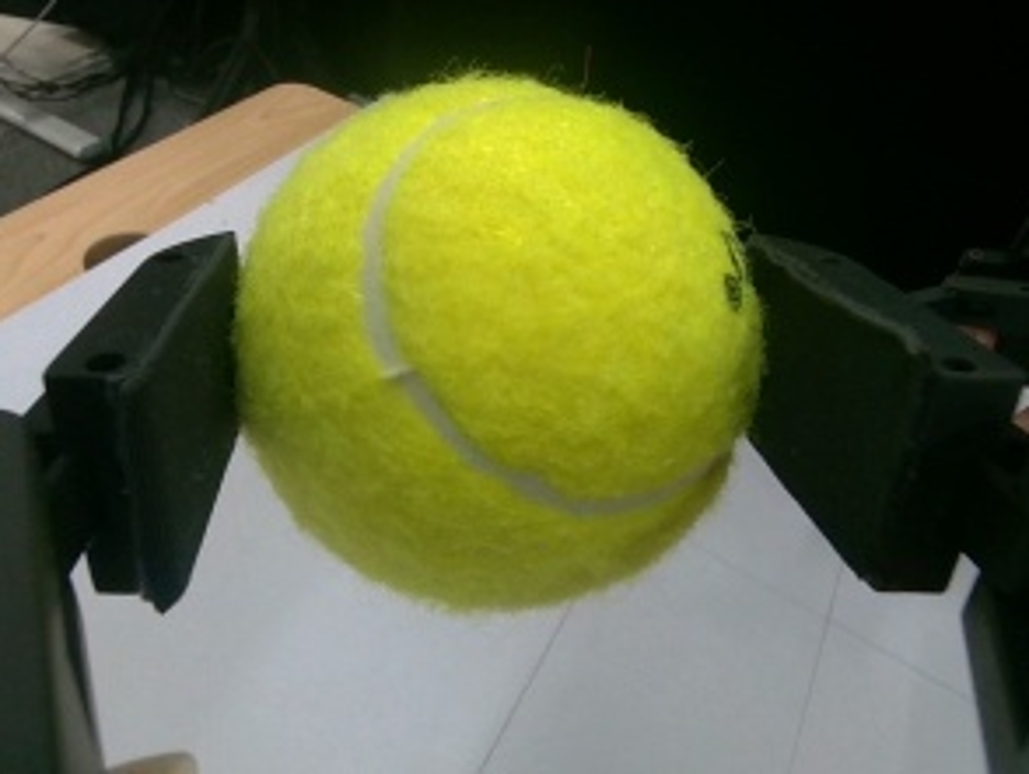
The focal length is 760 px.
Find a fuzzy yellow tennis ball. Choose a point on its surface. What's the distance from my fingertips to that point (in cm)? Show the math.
Where the fingertips would meet: at (473, 320), depth ≈ 10.8 cm
Fuzzy yellow tennis ball: at (498, 309), depth ≈ 6.6 cm
Ahead = object depth − fingertip depth = 6.6 − 10.8 = -4.2 cm
Right of the fingertips ≈ 0.0 cm
Down from the fingertips ≈ 0.1 cm
Total distance = √(ahead² + right² + down²) = √((-4.2)² + 0.0² + 0.1²) = 4.2 cm
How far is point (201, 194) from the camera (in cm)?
51.0
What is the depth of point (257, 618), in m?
0.283
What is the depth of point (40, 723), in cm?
4.5
